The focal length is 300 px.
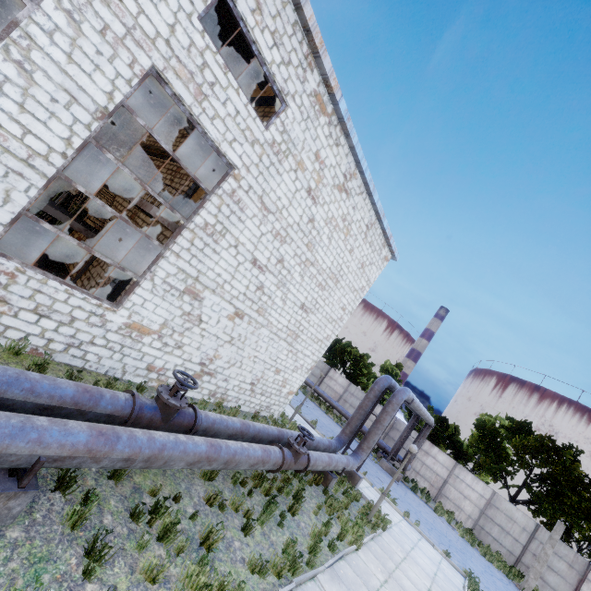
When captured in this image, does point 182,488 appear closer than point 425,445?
Yes

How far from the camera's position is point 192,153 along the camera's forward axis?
495 inches

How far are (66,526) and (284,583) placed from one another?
4.30m

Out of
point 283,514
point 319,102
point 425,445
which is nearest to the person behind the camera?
point 283,514

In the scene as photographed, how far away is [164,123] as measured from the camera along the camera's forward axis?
1669 cm

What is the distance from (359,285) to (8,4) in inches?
982

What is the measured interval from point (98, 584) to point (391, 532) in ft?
39.8

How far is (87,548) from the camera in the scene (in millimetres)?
4000

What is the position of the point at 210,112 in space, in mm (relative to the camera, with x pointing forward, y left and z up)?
(7496, 2167, 4650)

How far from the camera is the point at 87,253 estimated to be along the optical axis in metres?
13.2

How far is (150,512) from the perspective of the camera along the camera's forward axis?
5230 mm

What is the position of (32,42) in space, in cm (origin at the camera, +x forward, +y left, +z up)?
(516, 459, 441)

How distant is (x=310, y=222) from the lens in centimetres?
1145

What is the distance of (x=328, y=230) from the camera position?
40.5 ft

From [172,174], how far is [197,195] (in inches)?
91.5

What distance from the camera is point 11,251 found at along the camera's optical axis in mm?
10820

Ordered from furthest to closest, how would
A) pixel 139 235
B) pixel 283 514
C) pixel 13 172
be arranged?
pixel 139 235 > pixel 283 514 > pixel 13 172

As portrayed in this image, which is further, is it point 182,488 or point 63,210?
point 63,210

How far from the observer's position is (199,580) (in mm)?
4570

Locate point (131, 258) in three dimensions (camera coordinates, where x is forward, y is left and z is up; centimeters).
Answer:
(1091, 605, 138)

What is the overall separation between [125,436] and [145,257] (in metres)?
7.35

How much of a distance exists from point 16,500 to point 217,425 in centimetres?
403

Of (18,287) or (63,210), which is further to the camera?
(63,210)
